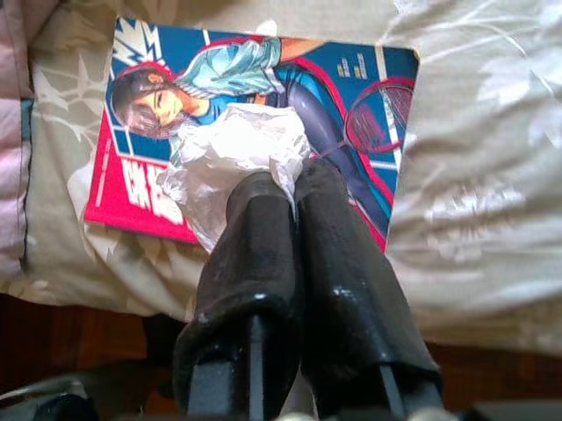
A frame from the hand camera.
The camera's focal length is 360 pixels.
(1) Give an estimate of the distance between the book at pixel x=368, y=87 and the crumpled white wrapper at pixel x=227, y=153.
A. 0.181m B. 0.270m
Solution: A
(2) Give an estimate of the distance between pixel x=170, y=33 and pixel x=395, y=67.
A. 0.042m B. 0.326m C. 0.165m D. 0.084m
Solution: C
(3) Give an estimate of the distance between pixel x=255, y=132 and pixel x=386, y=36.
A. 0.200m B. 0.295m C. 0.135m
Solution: A
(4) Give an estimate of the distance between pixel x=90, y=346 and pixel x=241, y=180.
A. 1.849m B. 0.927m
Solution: B
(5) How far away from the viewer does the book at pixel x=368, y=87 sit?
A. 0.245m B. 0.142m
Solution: A
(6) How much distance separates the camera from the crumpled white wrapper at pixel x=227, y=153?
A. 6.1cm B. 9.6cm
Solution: B
